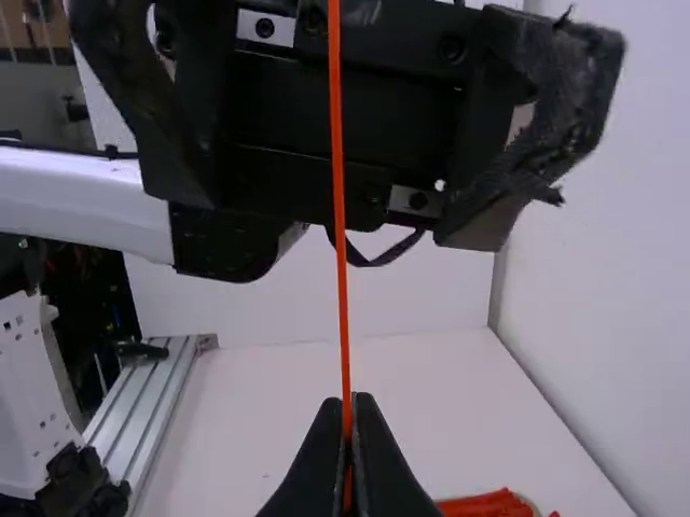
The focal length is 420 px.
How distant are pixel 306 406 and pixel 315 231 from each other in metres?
0.337

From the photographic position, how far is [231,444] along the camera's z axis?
2.218 feet

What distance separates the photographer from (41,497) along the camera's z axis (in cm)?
38.1

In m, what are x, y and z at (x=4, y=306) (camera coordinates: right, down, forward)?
(-0.266, 0.033, 0.326)

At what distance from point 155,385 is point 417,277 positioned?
560mm

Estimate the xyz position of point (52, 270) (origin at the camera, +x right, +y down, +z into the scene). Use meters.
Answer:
(-1.169, 0.029, 1.665)

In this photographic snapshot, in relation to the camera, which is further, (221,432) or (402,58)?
(221,432)

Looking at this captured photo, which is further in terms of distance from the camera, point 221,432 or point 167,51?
point 221,432

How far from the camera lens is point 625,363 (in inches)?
23.32

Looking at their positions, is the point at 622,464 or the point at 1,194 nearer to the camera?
the point at 1,194

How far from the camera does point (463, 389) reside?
0.787 meters

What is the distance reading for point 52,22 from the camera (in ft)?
6.926

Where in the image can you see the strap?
(340, 248)

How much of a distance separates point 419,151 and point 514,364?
824mm

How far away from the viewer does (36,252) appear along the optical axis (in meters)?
0.344

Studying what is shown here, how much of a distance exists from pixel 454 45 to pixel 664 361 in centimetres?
58.2

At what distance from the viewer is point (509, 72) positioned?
0.110 metres

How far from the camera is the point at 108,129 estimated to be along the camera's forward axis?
29.52 inches
